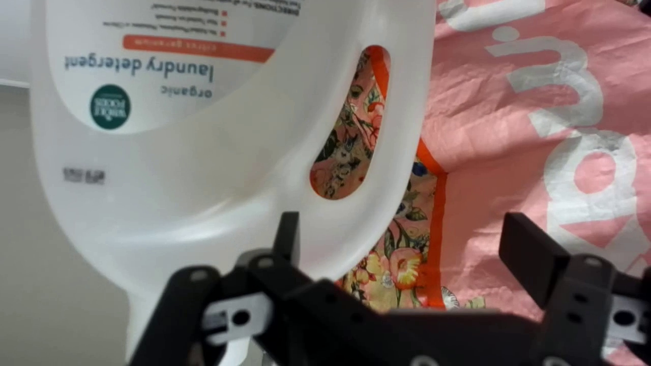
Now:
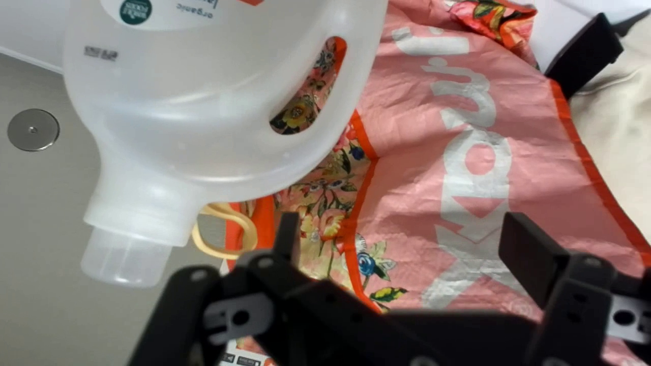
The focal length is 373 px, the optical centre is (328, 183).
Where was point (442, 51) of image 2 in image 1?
[509, 16]
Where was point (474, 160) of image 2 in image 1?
[587, 176]
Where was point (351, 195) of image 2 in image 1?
[421, 227]
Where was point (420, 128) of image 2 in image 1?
[502, 137]
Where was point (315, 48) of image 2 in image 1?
[351, 71]
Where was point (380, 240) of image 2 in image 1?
[476, 296]
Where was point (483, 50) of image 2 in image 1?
[566, 2]
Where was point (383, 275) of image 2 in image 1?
hidden
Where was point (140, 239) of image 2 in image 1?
out of view
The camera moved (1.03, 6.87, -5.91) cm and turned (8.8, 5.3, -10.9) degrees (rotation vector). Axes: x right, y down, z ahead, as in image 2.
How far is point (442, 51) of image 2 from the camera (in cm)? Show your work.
Same point in image 1: (509, 16)
Lens distortion: small
Corrected for the turn = (509, 16) rotated by (-8.8, -5.3, 10.9) degrees = (481, 116)
Shift in y = 116 - 51 = 65 px
Pixels from centre = 116 - 183 = -67 px
Depth = (focal length * move down - pixels from centre * move ahead) / shift = (373 * 6.87 - (-67) * (-5.91)) / 65 = (2562.51 - 395.97) / 65 = 2166.54 / 65 = 33.3 cm
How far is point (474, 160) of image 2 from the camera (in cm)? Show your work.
Same point in image 1: (587, 176)
Lens distortion: small
Corrected for the turn = (587, 176) rotated by (-8.8, -5.3, 10.9) degrees = (535, 276)
Shift in y = 276 - 160 = 116 px
Pixels from centre = 276 - 183 = 93 px
Depth = (focal length * move down - pixels from centre * move ahead) / shift = (373 * 6.87 - 93 * (-5.91)) / 116 = (2562.51 - (-549.63)) / 116 = 3112.14 / 116 = 26.8 cm
